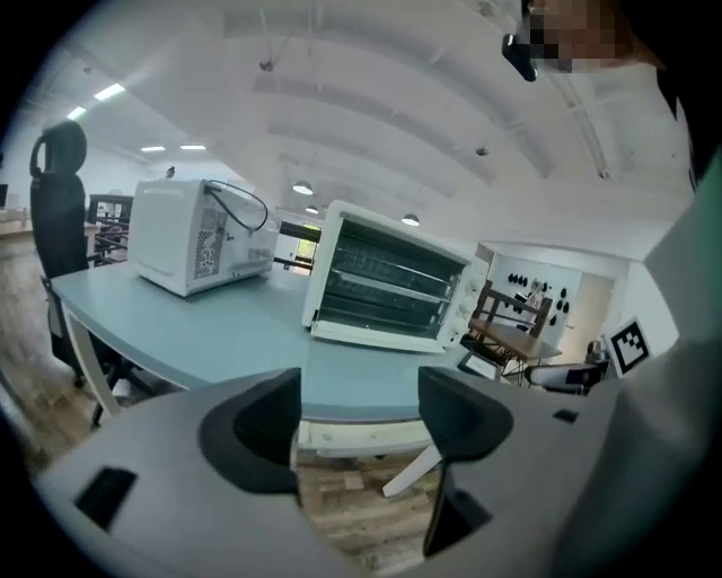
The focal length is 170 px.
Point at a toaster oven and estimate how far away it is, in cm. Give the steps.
Location: (375, 276)
Opposite edges: (378, 345), (411, 229)
Apparent size = √((411 - 378)² + (345 - 229)²) = 121 px
Physical size ≈ 24.3 cm
Distance from the camera = focal length · physical size / apparent size = 170 · 24.3 / 121 = 34.1 cm
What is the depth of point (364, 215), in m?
0.289
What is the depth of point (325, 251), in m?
0.294
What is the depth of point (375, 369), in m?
0.280
